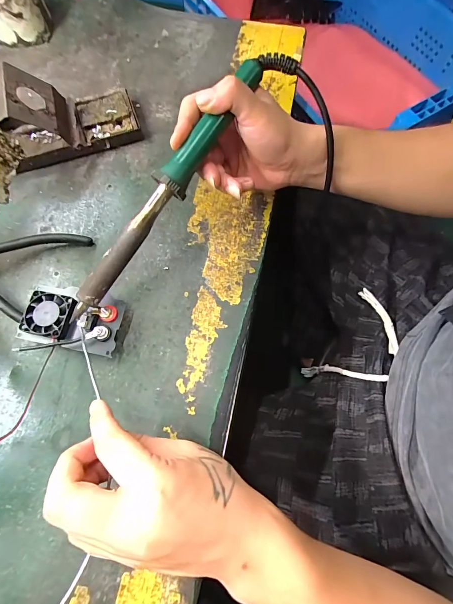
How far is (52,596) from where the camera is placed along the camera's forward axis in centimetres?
25.3

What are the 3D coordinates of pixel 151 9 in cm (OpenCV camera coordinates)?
(-11.0, -42.6, 46.1)

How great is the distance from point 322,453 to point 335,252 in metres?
0.307

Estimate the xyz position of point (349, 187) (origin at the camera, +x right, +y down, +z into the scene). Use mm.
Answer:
(124, -116, 326)

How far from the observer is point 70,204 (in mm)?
367

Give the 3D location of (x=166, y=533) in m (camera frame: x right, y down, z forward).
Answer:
(-0.034, 0.128, 0.183)

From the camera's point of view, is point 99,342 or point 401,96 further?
point 401,96

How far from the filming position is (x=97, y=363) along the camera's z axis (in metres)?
0.312

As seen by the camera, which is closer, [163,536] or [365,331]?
[163,536]

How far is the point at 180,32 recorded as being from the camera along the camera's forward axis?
1.474 ft

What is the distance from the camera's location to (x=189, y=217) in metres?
0.363

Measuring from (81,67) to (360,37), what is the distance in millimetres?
676

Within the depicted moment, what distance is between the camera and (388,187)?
0.321m

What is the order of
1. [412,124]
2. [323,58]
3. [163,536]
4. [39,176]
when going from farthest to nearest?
[323,58] → [412,124] → [39,176] → [163,536]

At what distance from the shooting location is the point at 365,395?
0.409m

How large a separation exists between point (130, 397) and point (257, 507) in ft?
0.479

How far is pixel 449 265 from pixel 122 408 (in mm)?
446

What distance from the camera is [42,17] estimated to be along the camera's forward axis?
0.425m

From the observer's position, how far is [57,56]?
432 millimetres

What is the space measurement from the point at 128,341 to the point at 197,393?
0.279 feet

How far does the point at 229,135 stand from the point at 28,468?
0.350 metres

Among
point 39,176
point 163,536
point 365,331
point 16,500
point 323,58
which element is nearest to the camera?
point 163,536

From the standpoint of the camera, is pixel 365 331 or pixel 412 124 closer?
pixel 365 331
